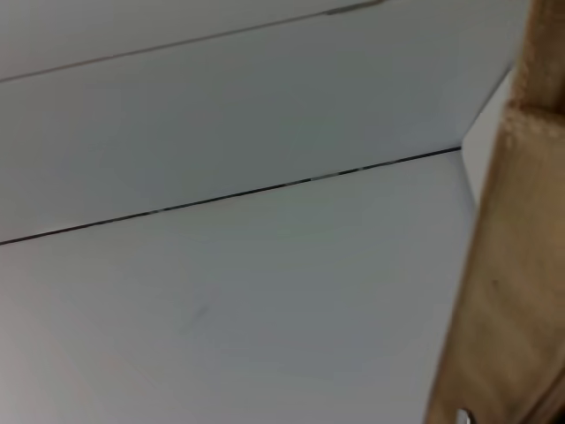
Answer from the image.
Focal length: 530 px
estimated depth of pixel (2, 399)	778mm
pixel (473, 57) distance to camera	571mm
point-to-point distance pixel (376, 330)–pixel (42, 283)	502mm
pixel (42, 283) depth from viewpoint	812mm
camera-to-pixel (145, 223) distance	824mm
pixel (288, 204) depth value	822mm
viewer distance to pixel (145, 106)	530mm
